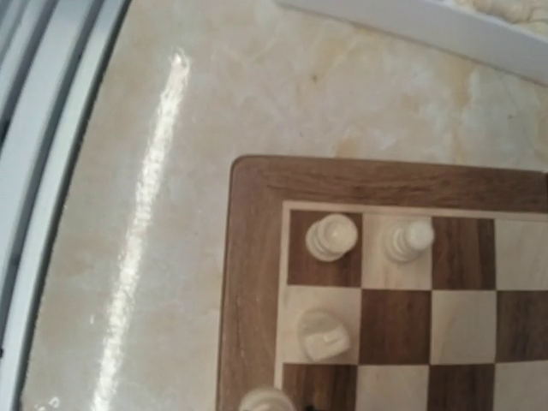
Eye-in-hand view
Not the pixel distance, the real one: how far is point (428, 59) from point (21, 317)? They're about 24.5 cm apart.
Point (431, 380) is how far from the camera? It's 16.4 cm away.
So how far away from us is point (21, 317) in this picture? Looks like 19.0 cm.
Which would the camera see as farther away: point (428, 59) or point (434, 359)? That would be point (428, 59).
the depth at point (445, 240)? Somewhere near 17.5 cm.
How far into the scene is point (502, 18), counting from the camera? Point (502, 18) sits about 21.6 cm away.
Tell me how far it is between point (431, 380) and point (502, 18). I get 19.4 cm.
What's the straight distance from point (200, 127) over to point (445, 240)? ~12.4 cm
